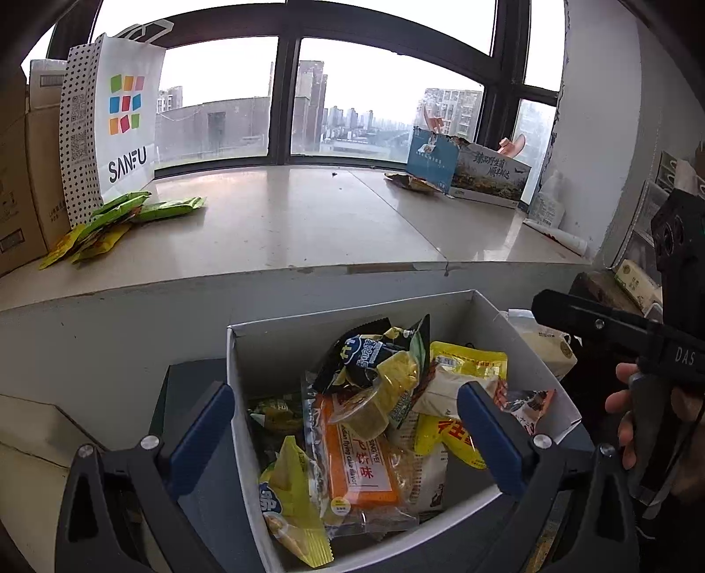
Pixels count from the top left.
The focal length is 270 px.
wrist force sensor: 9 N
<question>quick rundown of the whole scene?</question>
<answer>An open box of assorted packaged snacks sits below a wide windowsill, with dark gripper jaws reaching in from the bottom of the view. The sill holds a shopping bag, some more packets and a few boxes, and tall city buildings show through the windows. On the right, a hand is holding a black device.</answer>
<question>depth of the stone windowsill near (287, 221)
Answer in millimetres.</question>
<answer>377</answer>
<question>Measure the white box near (273, 335) to the black potato-stick bag near (375, 357), straight line. Answer in millimetres.</question>
<answer>95</answer>
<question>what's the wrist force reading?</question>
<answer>9 N</answer>
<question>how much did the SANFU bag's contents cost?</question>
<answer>Can't tell from the photo, since no price for them is visible.</answer>
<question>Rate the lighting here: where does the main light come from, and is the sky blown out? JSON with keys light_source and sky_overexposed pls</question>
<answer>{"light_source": "windows", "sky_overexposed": true}</answer>
<question>Would you say the white box near (273, 335) is behind the orange cake pack near (357, 467), depth-wise, from the camera's view? Answer yes or no.</question>
<answer>yes</answer>
